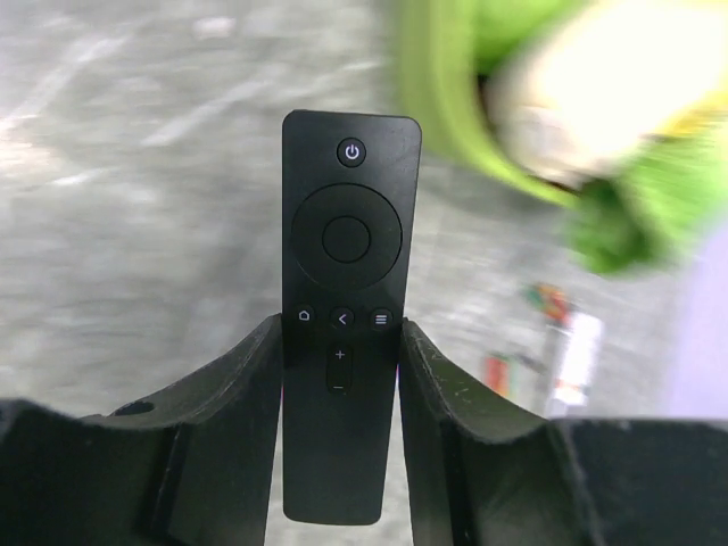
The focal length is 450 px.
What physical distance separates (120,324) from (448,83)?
20.5 cm

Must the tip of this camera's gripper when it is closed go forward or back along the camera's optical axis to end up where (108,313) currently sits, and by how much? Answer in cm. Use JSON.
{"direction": "forward", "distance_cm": 6.7}

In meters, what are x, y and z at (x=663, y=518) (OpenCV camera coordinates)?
(0.020, 0.016, 0.030)

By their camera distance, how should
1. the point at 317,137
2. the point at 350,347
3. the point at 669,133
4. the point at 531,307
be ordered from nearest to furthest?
1. the point at 317,137
2. the point at 350,347
3. the point at 669,133
4. the point at 531,307

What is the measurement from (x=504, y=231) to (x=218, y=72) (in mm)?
273

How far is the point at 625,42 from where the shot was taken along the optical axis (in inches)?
8.41

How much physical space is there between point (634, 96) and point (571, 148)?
0.125 ft

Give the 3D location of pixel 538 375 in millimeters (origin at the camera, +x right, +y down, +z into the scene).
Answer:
(187, 106, 471)

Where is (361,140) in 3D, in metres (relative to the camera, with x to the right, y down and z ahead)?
(0.000, -0.037, 0.121)

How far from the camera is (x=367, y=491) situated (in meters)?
0.161

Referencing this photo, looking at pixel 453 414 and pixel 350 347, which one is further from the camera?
pixel 350 347

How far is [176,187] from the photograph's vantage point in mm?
228

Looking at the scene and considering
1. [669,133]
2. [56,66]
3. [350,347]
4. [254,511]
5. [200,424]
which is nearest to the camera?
[200,424]

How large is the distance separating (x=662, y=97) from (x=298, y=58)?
0.657 feet

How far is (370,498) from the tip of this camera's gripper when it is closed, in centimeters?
6.6

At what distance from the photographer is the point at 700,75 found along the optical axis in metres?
0.243

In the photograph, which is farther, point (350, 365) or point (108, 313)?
point (108, 313)

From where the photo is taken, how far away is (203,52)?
0.746 ft

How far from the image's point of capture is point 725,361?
2.227ft

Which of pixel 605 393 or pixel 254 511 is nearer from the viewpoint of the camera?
pixel 254 511

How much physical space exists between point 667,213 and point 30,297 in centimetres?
34.4

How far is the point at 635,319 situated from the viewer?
61.4 centimetres

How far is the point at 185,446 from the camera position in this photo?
0.061 m

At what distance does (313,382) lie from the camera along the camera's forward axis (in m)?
0.144

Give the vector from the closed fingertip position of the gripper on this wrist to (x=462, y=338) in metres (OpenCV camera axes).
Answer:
(0.092, 0.036, 0.236)

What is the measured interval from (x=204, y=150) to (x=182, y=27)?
0.060 metres

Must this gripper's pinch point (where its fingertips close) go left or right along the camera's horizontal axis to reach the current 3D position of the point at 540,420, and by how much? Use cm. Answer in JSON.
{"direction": "right", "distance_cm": 3.5}
